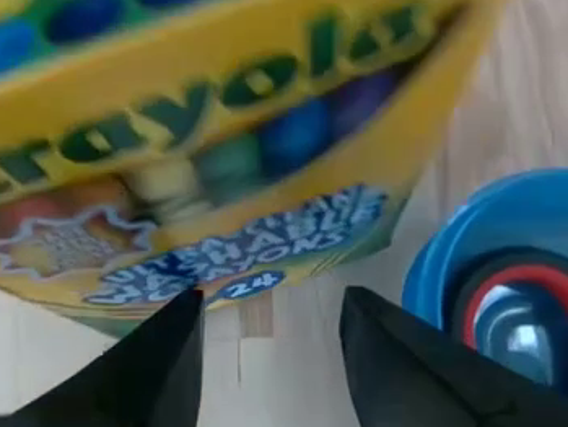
[request] In this wrist-camera image, is the red-handled scissors at (537, 325) farther from the camera than the box at (140, 106) or closer to it?
A. closer
B. farther
[reply] B
[request] To get to the box at (140, 106), must the red-handled scissors at (537, 325) move right or left in the picture?
A. left
B. right
[reply] A
[request] For the gripper to avoid the red-handled scissors at (537, 325), is the correct image-space direction down or up?
A. down
B. up
[reply] B
[request] Regarding the picture, is the red-handled scissors at (537, 325) down or up from the box at (140, 106)?
A. up
B. down
[reply] B
